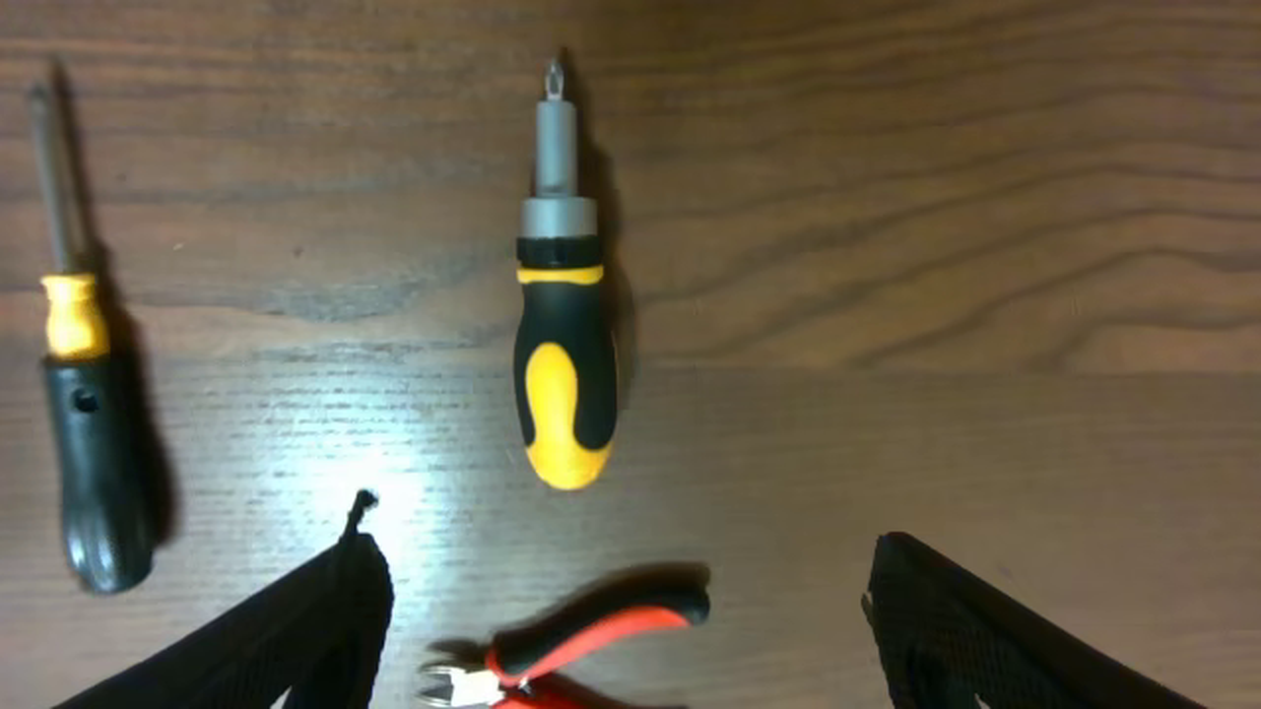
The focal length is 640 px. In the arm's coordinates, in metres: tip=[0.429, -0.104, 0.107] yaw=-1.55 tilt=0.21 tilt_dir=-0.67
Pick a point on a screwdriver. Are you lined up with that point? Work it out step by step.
Screwdriver: at (562, 355)
Where the gripper would land: (584, 393)
Offset right in the picture ≈ -0.006 m
Offset up in the picture ≈ 0.011 m
Picture right, in the arm's axes = (cos(yaw), sin(yaw)) = (cos(-1.55), sin(-1.55)) = (0.021, -1.000)
Picture up, in the arm's axes = (-sin(yaw), cos(yaw)) = (1.000, 0.021)
Move = offset right × picture right + offset up × picture up = -0.006 × (0.021, -1.000) + 0.011 × (1.000, 0.021) = (0.011, 0.006) m
Target = tip + move = (0.429, -0.104) + (0.011, 0.006) = (0.440, -0.098) m
Length of the move = √(0.011² + 0.006²) = 0.013 m
Lined up (within 0.02 m)? 0.013 < 0.02, so yes
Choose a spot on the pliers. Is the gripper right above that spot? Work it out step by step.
Pliers: at (627, 611)
Where the gripper would land: (584, 393)
Offset right in the picture ≈ 0.016 m
Offset up in the picture ≈ -0.089 m
Picture right, in the arm's axes = (cos(yaw), sin(yaw)) = (cos(-1.55), sin(-1.55)) = (0.021, -1.000)
Picture up, in the arm's axes = (-sin(yaw), cos(yaw)) = (1.000, 0.021)
Move = offset right × picture right + offset up × picture up = 0.016 × (0.021, -1.000) + (-0.089) × (1.000, 0.021) = (-0.089, -0.018) m
Target = tip + move = (0.429, -0.104) + (-0.089, -0.018) = (0.340, -0.122) m
Length of the move = √((-0.089)² + (-0.018)²) = 0.091 m
Lined up (within 0.02 m)? 0.091 ≥ 0.02, so no
